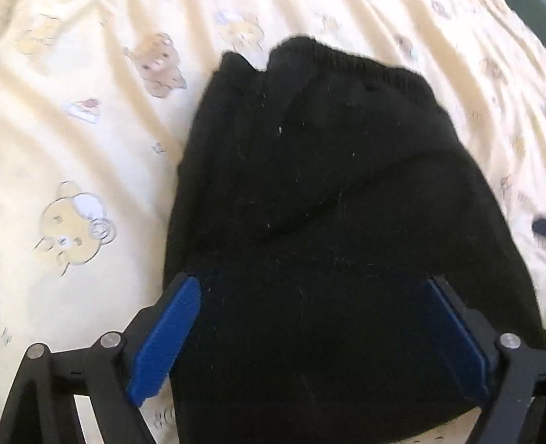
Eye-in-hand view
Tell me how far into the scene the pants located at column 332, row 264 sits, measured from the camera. The range from the camera to the pants located at column 332, row 264 is 16.6 cm.
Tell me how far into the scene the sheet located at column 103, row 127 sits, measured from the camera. The range from the camera to the sheet located at column 103, row 127 is 18.4 cm.
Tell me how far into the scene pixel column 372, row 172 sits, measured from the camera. The range from the camera to pixel column 372, row 172 is 18.2 cm.
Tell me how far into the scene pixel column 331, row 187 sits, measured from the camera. The range from the camera to pixel column 331, row 187 is 17.7 cm.
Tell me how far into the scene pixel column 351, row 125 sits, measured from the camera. The range from the camera to pixel column 351, row 125 is 19.2 cm.
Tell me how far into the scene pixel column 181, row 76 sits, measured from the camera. The range from the camera to pixel column 181, row 76 is 21.3 cm.
